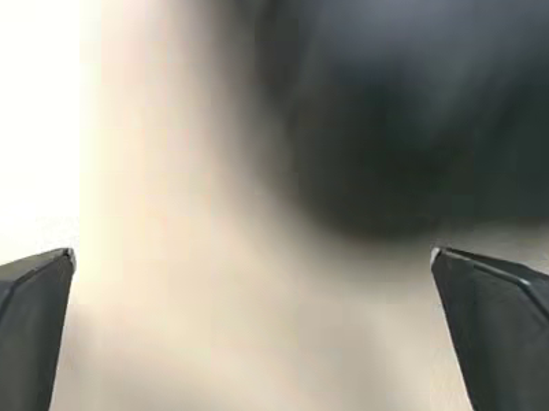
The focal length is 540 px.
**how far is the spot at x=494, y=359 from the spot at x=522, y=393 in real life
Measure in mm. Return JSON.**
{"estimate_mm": 8}

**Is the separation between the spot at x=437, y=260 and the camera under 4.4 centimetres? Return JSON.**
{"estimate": false}

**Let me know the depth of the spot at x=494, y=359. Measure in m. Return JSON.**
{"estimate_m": 0.085}

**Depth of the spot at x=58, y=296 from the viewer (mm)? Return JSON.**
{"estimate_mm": 87}

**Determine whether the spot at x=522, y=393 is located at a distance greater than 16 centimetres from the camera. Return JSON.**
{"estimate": false}

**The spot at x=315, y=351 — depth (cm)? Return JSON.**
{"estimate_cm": 12.5}

